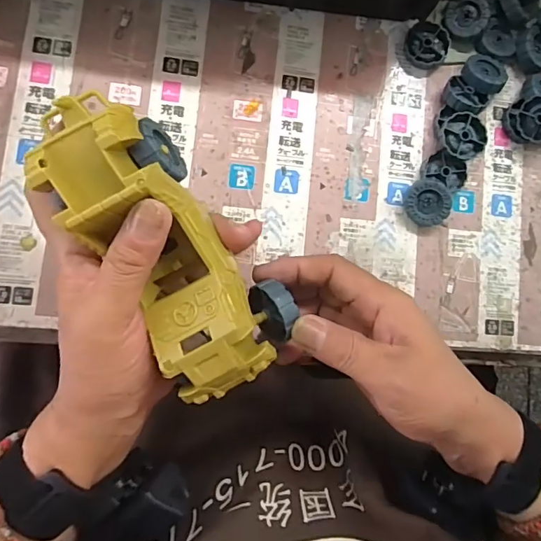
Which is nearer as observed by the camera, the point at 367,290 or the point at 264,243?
the point at 367,290

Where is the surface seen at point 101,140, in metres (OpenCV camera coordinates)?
(-0.076, -0.061, 0.216)

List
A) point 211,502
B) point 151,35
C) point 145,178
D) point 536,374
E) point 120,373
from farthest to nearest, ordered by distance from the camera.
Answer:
point 536,374
point 151,35
point 211,502
point 120,373
point 145,178

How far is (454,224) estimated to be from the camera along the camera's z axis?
1.218 feet

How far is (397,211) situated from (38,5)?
328 mm

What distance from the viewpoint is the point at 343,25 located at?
369 millimetres

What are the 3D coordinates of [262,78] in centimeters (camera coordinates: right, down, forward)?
(-0.5, -16.2, 36.7)

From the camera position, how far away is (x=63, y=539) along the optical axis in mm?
296

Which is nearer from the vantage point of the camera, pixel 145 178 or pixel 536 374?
pixel 145 178

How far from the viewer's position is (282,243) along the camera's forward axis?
368 mm

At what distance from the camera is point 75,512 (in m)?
0.286

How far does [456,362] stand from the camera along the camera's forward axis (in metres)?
0.265

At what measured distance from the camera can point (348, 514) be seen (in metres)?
0.304

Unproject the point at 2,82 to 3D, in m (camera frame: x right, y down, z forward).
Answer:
(-0.200, -0.146, 0.365)

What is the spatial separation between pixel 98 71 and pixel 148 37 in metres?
0.047

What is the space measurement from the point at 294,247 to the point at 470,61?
0.222 meters

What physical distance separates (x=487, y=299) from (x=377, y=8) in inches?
10.61

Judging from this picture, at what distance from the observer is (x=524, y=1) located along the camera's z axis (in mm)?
348

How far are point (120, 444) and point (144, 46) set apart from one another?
0.952 feet

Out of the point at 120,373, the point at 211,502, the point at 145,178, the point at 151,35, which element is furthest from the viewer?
the point at 151,35

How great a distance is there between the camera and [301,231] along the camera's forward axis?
0.369 metres

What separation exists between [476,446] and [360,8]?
347 millimetres
